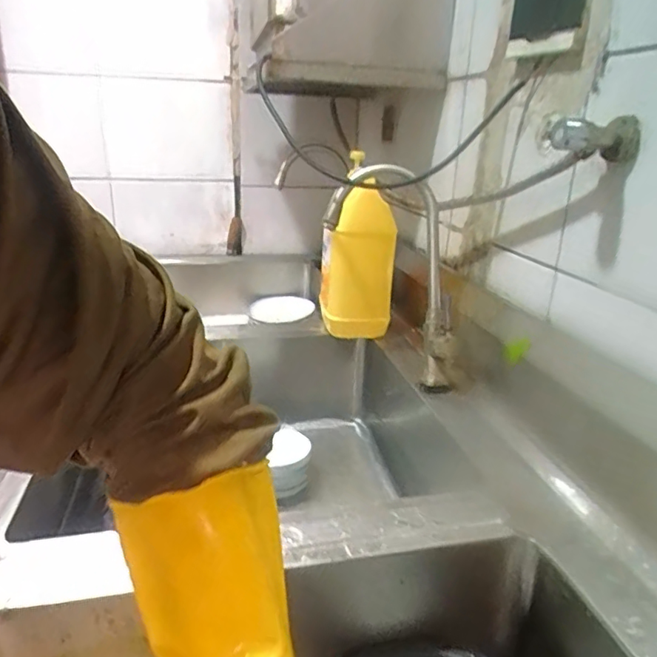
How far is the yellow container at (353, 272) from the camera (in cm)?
96.9
